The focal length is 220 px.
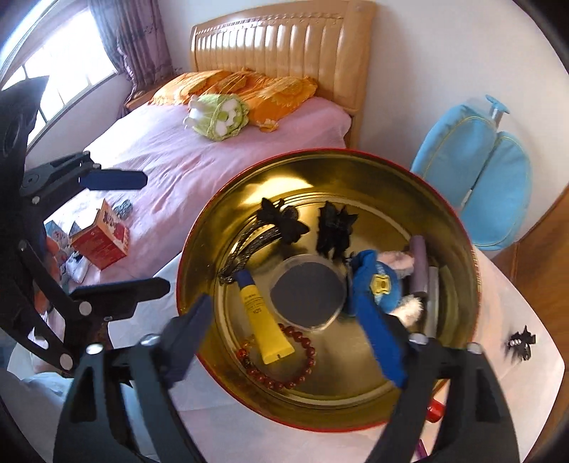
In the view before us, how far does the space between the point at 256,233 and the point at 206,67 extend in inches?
78.99

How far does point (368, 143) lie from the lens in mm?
1093

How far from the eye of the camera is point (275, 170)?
0.776ft

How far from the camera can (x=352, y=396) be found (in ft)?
0.533

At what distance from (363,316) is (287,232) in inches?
5.39

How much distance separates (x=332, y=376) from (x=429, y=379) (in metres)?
0.158

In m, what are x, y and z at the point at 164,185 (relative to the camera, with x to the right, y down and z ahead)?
(-0.460, -0.197, 0.712)

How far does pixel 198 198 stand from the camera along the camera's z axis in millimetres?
648

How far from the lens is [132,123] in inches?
46.94

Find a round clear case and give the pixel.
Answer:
[308, 294]

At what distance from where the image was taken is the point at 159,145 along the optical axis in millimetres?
895

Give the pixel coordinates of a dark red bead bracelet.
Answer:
(308, 351)

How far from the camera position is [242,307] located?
8.67 inches

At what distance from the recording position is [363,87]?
80.8 cm

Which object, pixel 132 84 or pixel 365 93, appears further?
pixel 132 84

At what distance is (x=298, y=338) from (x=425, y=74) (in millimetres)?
1043

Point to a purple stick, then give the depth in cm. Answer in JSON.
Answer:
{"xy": [417, 264], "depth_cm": 21.2}

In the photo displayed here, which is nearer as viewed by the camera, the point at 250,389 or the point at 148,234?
the point at 250,389

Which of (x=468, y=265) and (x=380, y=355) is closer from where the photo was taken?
(x=380, y=355)

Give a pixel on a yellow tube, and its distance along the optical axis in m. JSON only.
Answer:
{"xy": [261, 317], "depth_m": 0.191}

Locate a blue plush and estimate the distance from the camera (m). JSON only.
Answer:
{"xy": [379, 285], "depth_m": 0.173}

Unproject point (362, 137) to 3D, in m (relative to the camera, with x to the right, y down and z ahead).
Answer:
(0.433, -0.569, 1.098)
